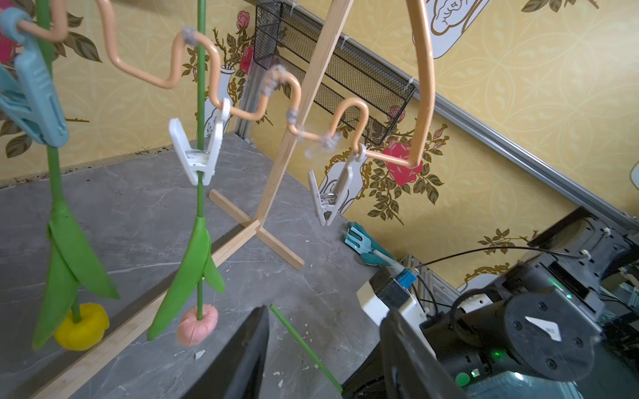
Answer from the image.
To center the yellow tulip on the tool axis, the gripper moves 23.2 centimeters left and 11.2 centimeters down.
Measured along the approach axis, the fingertips are short of the yellow tulip by 6.8 centimeters.
